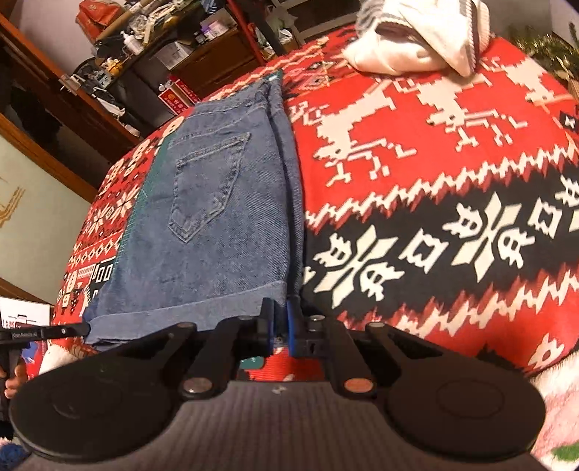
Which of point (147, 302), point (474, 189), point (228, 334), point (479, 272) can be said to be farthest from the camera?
point (147, 302)

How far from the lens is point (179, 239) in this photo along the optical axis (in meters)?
0.271

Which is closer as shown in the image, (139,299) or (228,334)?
(228,334)

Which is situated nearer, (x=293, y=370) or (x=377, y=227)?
(x=293, y=370)

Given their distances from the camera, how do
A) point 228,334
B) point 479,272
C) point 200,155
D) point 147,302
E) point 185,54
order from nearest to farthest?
point 228,334
point 479,272
point 147,302
point 200,155
point 185,54

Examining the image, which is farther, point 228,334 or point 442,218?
point 442,218

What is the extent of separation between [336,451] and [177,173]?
13.66 inches

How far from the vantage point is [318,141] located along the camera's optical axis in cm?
26.5

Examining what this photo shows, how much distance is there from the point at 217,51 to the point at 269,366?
4.978 feet

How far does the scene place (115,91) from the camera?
62.36 inches

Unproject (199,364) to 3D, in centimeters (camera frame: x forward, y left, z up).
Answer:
(6.0, 2.2, -3.2)

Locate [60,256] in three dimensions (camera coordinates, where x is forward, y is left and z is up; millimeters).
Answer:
(1108, 1246, -109)

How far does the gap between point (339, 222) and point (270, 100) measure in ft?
0.685

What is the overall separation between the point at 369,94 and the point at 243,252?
21.5 cm

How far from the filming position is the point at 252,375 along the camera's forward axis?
175 mm

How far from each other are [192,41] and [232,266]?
1.594 m

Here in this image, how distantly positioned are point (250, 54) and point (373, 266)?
1438 mm

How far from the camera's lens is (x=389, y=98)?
0.806 feet

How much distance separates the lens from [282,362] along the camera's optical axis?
16.9cm

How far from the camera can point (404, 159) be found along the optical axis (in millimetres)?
200

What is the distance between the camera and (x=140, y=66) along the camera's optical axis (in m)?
1.569

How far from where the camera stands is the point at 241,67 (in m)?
1.281

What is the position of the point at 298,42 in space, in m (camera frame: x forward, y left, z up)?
(1.264, -0.065, 1.085)
